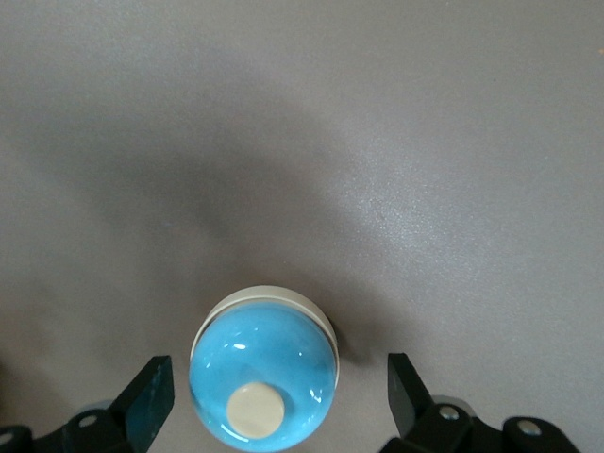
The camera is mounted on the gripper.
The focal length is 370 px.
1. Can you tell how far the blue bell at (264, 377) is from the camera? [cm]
Depth: 12.7 cm.
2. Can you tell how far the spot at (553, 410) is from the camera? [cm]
Depth: 16.5 cm.
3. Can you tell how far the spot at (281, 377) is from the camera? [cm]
Depth: 12.8 cm.
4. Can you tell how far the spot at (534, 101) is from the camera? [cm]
Depth: 15.0 cm.
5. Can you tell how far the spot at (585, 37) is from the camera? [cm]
Depth: 14.7 cm.
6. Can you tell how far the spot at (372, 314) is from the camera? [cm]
Depth: 16.1 cm.
